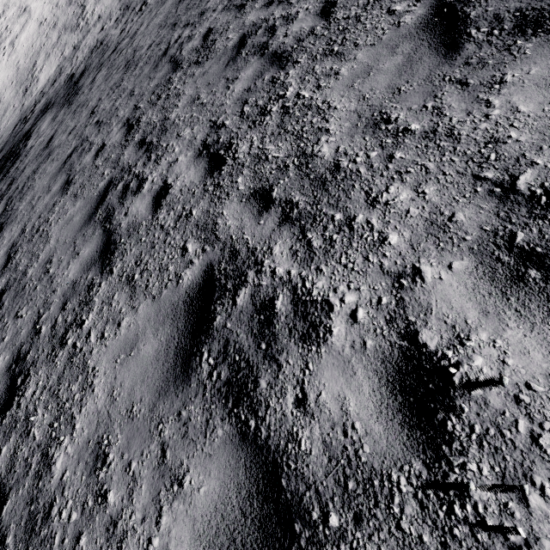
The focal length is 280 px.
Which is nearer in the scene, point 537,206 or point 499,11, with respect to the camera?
point 537,206

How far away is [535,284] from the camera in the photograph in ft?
5.25

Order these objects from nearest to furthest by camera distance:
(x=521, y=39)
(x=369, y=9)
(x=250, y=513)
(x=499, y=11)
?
1. (x=250, y=513)
2. (x=521, y=39)
3. (x=499, y=11)
4. (x=369, y=9)

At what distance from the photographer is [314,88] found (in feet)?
11.8

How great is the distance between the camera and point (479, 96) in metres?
2.38

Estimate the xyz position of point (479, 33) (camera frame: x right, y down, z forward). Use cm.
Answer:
(202, -239, 272)

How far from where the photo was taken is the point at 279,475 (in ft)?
5.70

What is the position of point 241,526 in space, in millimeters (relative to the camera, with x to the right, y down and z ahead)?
(-211, 1559, 1706)

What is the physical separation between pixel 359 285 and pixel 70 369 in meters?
3.41

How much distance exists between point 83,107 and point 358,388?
13.4 metres

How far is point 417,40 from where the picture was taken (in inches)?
122

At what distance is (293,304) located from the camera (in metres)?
2.26

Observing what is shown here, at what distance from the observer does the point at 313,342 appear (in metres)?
2.04

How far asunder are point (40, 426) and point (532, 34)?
6.16 m

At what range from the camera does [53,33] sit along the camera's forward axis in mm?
21703

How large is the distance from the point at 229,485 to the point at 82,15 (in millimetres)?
31185

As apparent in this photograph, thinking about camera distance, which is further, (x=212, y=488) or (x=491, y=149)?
(x=491, y=149)

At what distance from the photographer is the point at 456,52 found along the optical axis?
2.74m

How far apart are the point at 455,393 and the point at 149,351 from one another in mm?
2586

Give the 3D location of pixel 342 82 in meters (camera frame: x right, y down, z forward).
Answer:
(0.83, -2.37, 3.39)

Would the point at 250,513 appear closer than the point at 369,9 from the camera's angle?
Yes

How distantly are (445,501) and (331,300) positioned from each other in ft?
4.16

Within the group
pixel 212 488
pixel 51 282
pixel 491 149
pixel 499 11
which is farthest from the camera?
pixel 51 282
